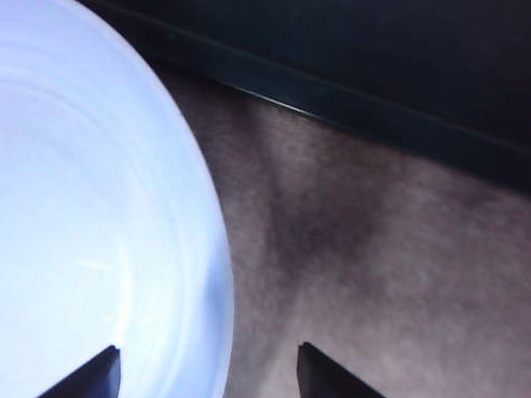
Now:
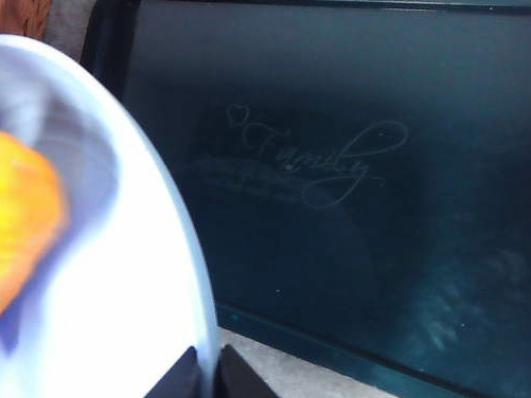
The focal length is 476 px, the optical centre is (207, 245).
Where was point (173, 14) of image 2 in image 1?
out of view
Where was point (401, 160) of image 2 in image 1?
out of view
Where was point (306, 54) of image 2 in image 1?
out of view
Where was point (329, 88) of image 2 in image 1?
out of view
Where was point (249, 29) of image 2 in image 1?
out of view
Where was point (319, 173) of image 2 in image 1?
out of view
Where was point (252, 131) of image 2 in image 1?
out of view
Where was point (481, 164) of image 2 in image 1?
out of view
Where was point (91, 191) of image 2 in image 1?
out of view
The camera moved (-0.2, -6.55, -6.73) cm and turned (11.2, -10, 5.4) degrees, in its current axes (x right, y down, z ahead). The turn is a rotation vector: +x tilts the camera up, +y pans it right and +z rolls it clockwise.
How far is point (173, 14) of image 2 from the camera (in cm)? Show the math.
In image 1: out of view, so can't triangulate
Depth ≈ 25.1 cm
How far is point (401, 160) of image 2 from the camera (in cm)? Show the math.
In image 1: out of view, so can't triangulate
Depth ≈ 19.6 cm
